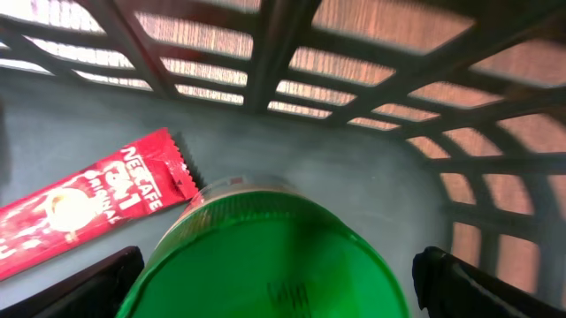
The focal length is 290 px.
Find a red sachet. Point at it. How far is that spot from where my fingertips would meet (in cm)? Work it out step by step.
Where the fingertips would meet: pixel (281, 261), depth: about 9.5 cm
Red sachet: pixel (138, 181), depth: about 12.4 cm
Ahead = object depth - fingertip depth = 12.4 - 9.5 = 2.9 cm
Right of the fingertips: about -6.2 cm
Down from the fingertips: about -2.4 cm
Total distance = sqrt(ahead^2 + right^2 + down^2) = sqrt(2.9^2 + (-6.2)^2 + (-2.4)^2) = 7.3 cm
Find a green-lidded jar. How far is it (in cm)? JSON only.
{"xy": [258, 256], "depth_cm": 5.6}
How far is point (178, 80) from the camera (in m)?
0.101
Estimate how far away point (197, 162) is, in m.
0.134
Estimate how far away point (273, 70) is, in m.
0.081
